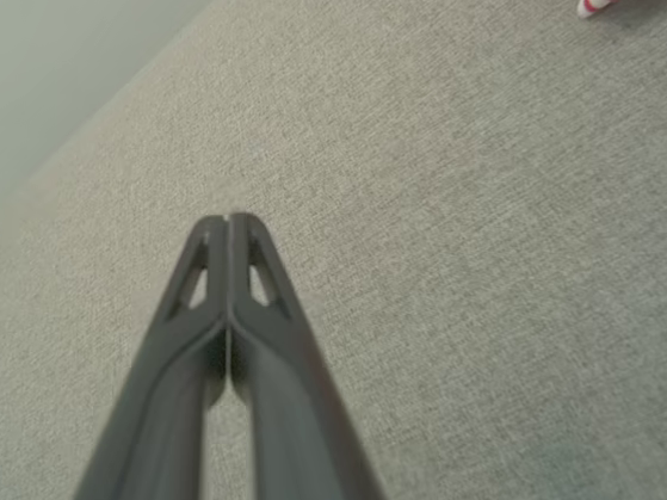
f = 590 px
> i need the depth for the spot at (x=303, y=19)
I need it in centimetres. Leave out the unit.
31.0
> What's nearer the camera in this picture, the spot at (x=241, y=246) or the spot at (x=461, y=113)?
spot at (x=241, y=246)
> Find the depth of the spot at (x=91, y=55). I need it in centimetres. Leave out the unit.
73.5
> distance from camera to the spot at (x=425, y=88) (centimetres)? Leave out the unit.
23.5
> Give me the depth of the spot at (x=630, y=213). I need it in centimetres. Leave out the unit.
17.7
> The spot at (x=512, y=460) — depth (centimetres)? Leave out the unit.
17.2
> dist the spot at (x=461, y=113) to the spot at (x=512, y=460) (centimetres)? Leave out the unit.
11.3
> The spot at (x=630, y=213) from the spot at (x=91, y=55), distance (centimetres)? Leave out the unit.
73.2
